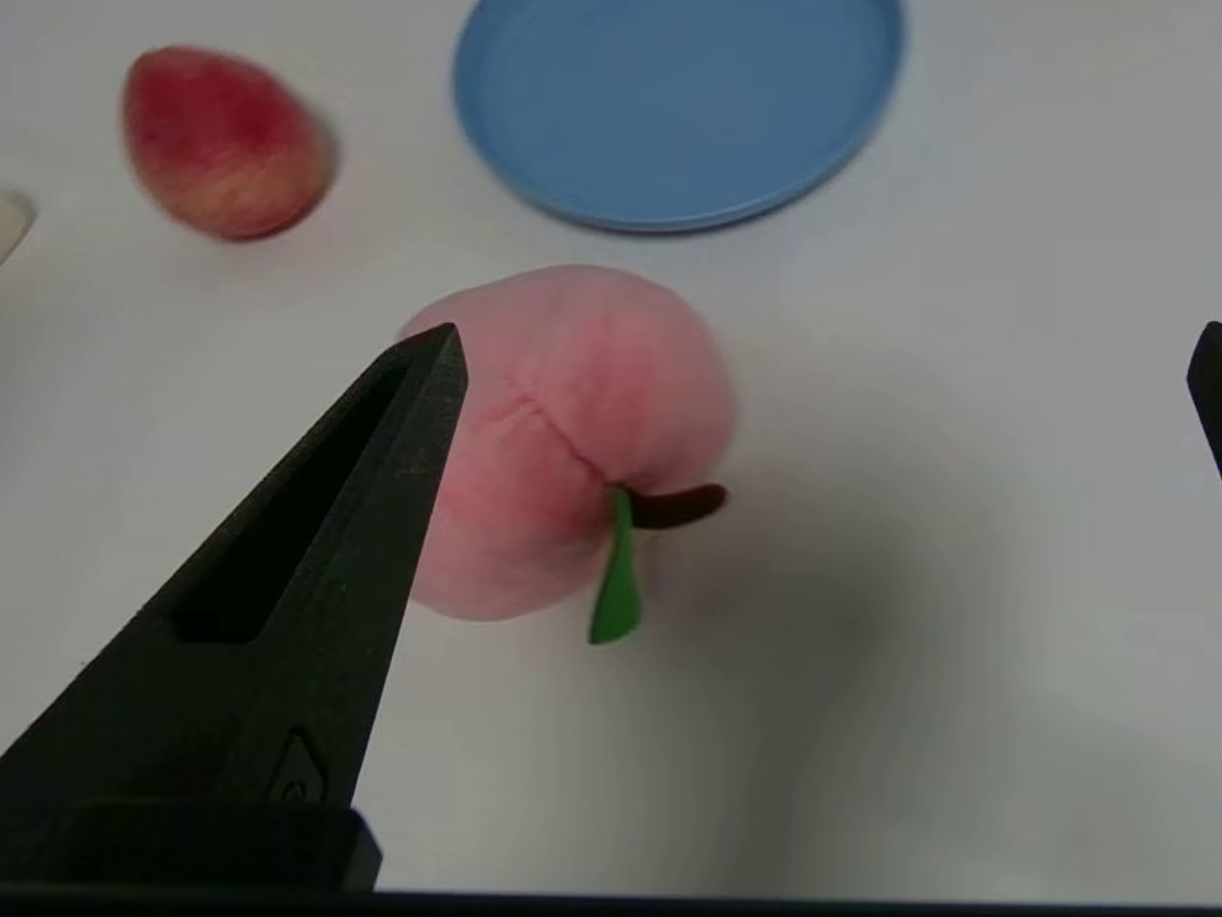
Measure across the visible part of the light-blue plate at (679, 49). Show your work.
Actual span ≈ 19.6 cm
Edge pixels: (455, 60), (898, 60)
Span in pixels = 898 − 455 = 443 px
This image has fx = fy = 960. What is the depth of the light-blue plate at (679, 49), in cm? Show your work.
Distance from the camera = focal length × actual span / span in pixels = 960 × 19.6 / 443 = 42.5 cm
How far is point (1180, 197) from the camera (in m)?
0.373
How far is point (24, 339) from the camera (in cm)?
40.2
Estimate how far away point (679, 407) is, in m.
0.277
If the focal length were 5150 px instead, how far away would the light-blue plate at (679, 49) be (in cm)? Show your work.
Distance from the camera = focal length × actual span / span in pixels = 5150 × 19.6 / 443 = 227.9 cm
